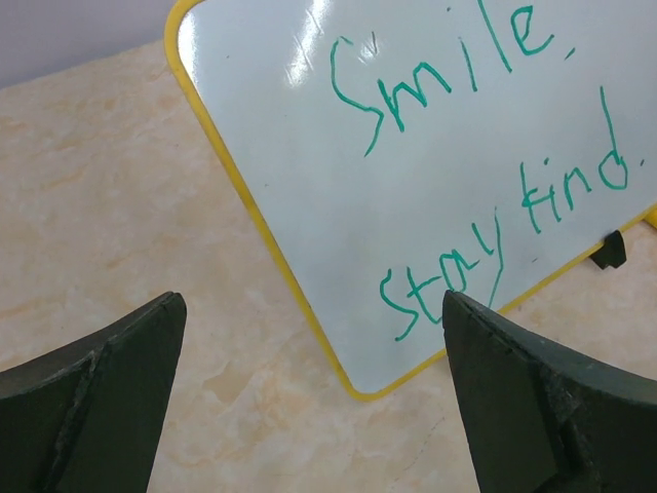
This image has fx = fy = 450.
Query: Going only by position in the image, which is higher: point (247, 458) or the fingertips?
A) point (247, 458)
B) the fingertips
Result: B
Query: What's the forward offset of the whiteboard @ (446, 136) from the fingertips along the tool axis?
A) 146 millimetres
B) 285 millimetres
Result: A
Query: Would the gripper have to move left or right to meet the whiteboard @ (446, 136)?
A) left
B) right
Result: B
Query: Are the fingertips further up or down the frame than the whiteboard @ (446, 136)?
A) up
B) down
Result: B
